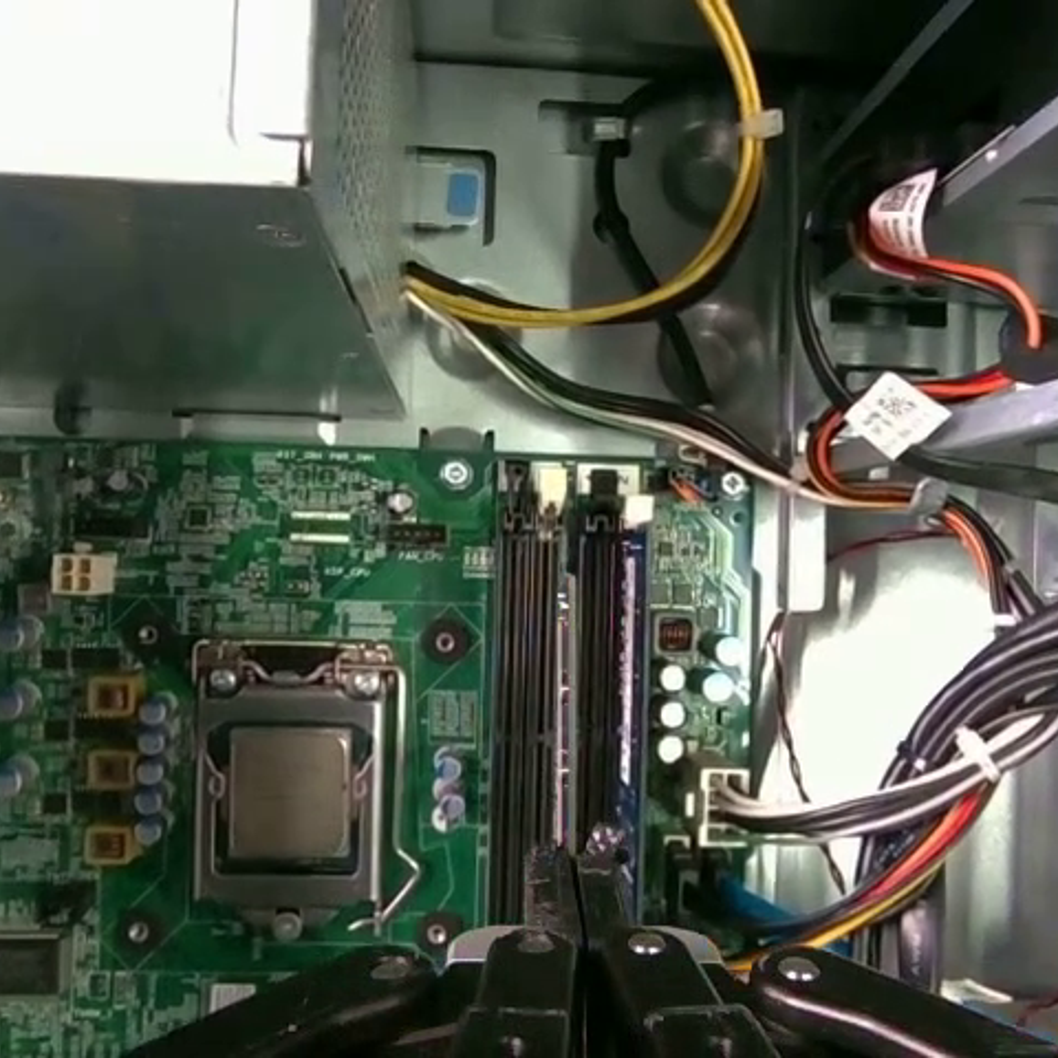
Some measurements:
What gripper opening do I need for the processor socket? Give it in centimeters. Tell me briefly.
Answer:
Close to 3.0 cm.
